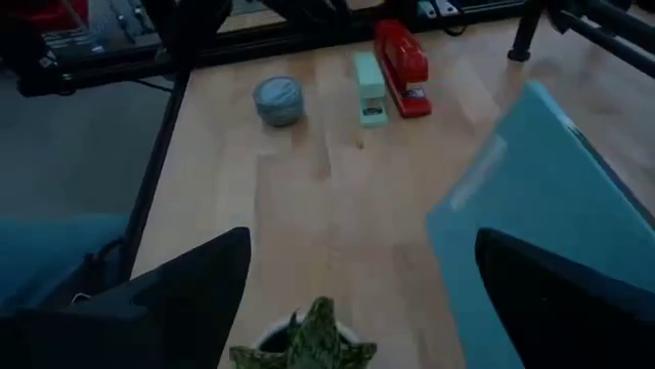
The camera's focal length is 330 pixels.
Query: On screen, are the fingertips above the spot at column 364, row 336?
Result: Yes.
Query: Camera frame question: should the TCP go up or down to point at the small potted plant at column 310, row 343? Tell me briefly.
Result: Should be down.
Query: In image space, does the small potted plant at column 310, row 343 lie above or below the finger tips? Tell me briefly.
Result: The small potted plant at column 310, row 343 appears below the finger tips in the photo.
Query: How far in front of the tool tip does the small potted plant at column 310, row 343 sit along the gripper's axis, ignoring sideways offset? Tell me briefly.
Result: Roughly 3.1 centimetres ahead of the tips.
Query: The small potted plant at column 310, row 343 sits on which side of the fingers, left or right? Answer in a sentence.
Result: For the small potted plant at column 310, row 343, it's left.
